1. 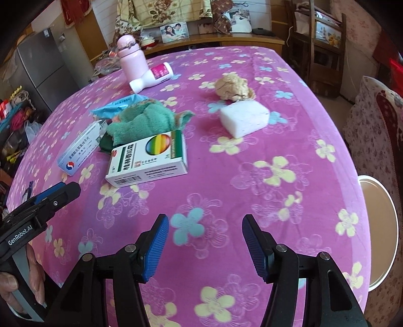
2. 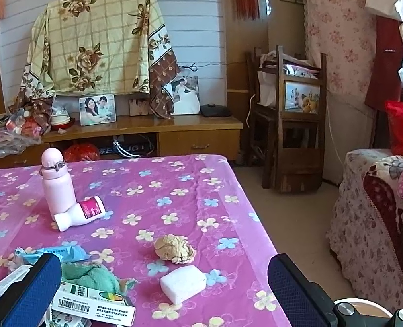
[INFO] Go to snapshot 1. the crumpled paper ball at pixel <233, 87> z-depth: 213 millimetres.
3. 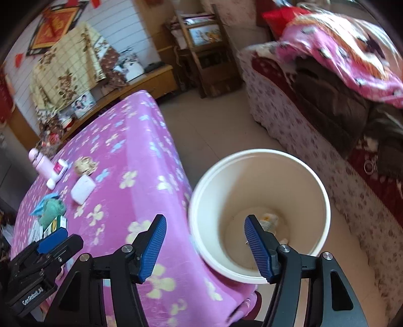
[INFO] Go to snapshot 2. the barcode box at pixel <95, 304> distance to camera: 237 millimetres.
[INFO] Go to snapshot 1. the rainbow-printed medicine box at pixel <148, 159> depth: 169 millimetres.
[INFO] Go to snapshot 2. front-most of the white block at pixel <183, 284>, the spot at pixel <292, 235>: The white block at pixel <183, 284>.
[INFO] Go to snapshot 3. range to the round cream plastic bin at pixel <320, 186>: 230 millimetres.
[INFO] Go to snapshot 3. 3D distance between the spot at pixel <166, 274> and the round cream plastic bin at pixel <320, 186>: 288 millimetres.
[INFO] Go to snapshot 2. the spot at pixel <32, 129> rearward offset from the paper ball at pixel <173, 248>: 920 millimetres.
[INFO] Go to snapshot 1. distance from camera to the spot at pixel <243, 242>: 136 millimetres.
